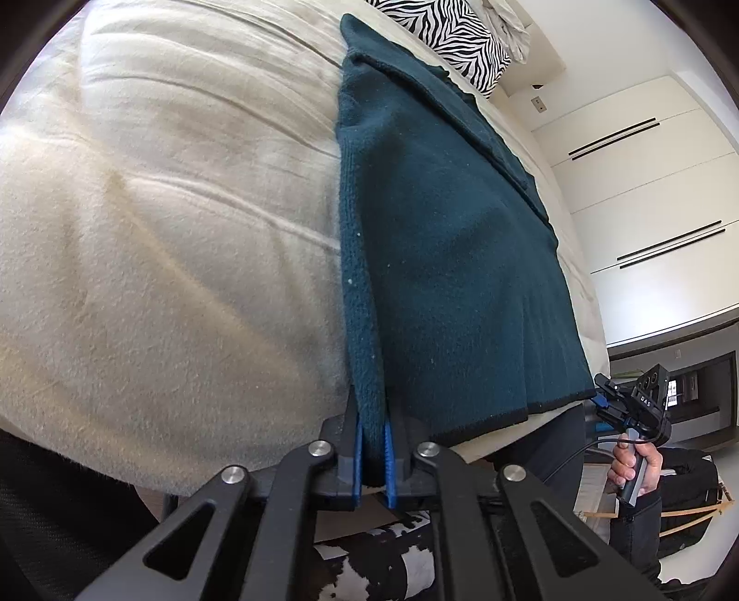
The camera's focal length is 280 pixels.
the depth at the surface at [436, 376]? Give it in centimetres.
14.1 centimetres from the camera.
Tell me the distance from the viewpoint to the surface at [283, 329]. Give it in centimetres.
The surface at [283, 329] sits about 10.1 centimetres away.
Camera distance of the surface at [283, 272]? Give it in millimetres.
It's about 106 millimetres away.
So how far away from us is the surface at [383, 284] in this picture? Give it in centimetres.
Depth: 13.7 centimetres.
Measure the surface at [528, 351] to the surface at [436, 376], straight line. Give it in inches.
About 5.3 inches.
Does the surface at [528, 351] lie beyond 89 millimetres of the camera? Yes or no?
Yes
